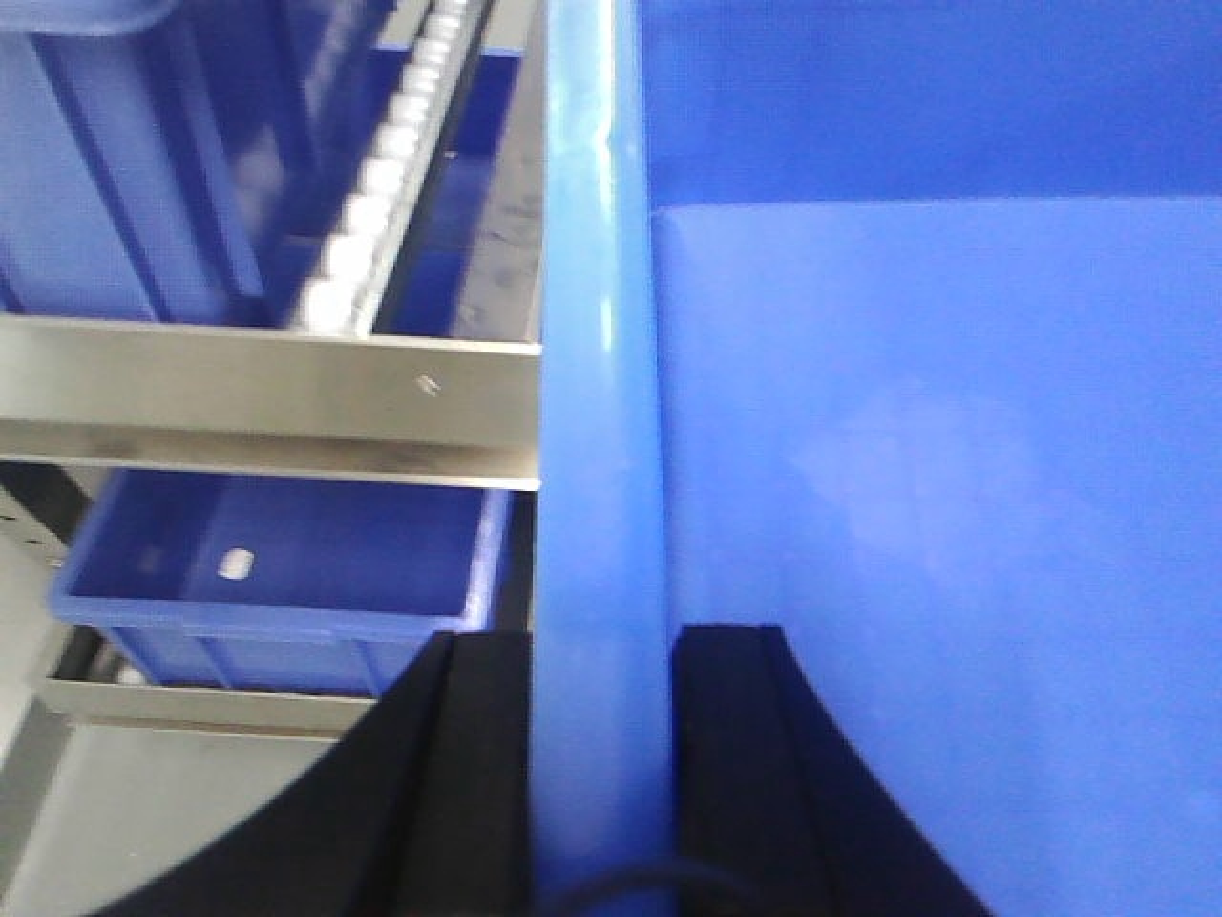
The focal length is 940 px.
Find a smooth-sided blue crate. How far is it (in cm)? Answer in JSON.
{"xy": [231, 581], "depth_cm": 90.3}
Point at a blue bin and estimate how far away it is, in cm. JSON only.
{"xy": [898, 243], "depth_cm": 31.4}
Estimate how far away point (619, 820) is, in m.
0.086
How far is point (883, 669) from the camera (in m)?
0.264
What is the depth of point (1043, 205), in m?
0.319
